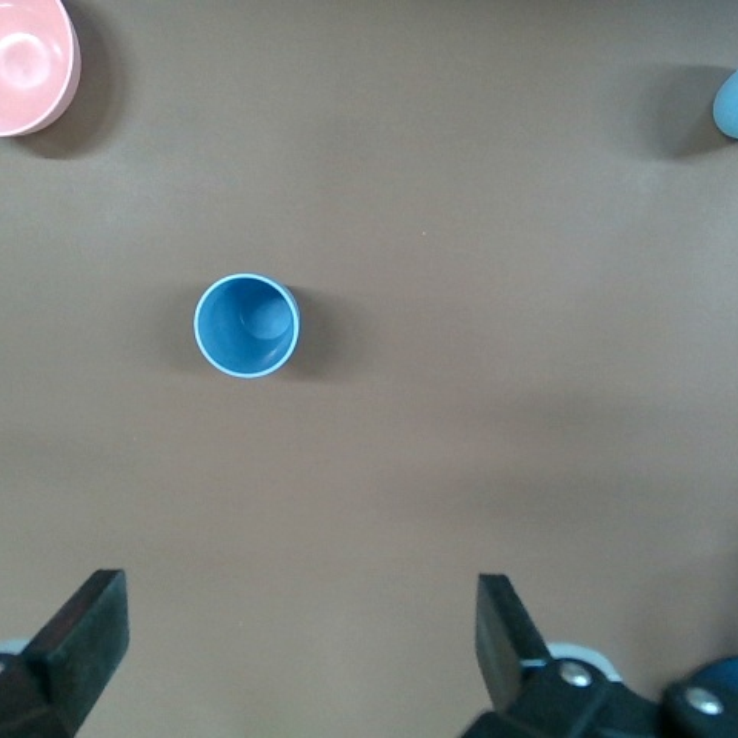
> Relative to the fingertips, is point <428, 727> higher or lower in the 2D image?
In the 2D image, point <428, 727> appears lower than the fingertips.
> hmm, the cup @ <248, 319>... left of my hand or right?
Left, that's it.
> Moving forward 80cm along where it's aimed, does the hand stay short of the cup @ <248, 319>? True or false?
false
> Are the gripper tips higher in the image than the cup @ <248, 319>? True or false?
False.
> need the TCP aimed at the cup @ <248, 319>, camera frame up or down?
Needs to go up.
